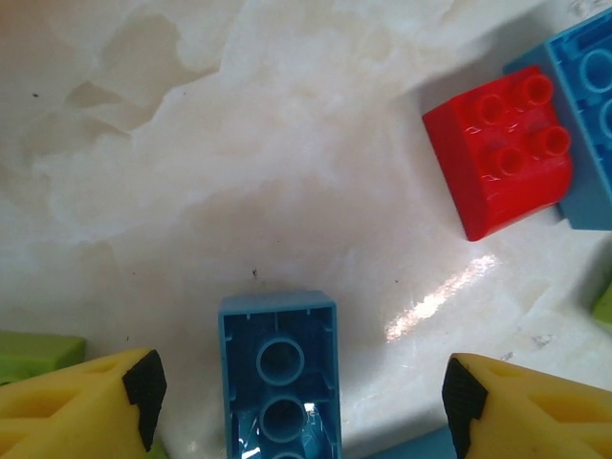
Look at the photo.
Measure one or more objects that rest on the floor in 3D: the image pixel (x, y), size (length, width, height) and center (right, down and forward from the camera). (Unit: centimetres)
red toy brick: [501, 147]; [4.5, 3.3, 2.3]; [6.4, -2.4, 12.3] cm

